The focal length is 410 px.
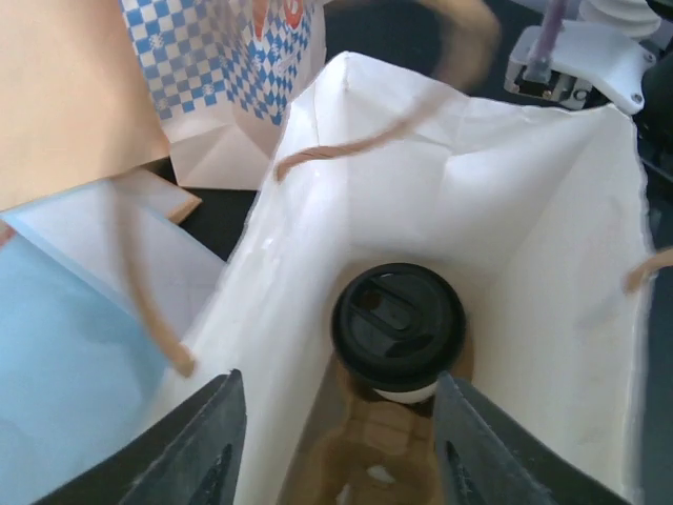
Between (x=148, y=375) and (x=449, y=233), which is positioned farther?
(x=148, y=375)

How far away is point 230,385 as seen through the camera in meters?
0.091

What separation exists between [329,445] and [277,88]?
30.8cm

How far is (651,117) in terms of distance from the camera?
0.752 feet

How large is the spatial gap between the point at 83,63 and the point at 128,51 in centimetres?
4.4

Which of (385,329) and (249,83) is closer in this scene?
(385,329)

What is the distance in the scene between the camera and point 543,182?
0.196 metres

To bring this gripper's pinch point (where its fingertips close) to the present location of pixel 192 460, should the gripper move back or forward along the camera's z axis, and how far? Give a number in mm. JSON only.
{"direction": "back", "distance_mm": 25}

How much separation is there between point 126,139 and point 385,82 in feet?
1.098

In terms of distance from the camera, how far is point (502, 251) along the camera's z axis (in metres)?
0.253

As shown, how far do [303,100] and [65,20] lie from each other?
12.29 inches

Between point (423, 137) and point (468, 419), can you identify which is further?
point (423, 137)

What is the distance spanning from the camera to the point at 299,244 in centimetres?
21.1

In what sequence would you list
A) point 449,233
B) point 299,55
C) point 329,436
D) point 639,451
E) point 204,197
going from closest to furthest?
point 449,233 → point 329,436 → point 639,451 → point 299,55 → point 204,197

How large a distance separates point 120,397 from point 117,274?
101 mm

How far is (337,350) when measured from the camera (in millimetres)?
265

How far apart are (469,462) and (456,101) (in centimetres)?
14.0

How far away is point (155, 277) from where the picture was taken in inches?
14.31

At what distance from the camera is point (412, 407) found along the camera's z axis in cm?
31.0

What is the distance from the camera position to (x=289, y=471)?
0.305 meters

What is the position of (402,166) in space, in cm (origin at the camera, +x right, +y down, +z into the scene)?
(3.3, -4.6, 21.5)

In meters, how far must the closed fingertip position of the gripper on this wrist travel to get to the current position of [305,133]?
0.115

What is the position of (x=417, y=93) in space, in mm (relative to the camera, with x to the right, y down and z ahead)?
(34, -69, 175)

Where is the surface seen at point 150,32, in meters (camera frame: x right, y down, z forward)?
(-0.154, -0.183, 0.335)

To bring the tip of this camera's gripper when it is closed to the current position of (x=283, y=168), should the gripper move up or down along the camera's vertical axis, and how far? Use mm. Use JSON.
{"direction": "up", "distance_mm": 68}

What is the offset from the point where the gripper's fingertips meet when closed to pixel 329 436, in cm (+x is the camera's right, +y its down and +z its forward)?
(-0.7, 10.3, 21.4)

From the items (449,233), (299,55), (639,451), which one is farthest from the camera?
(299,55)
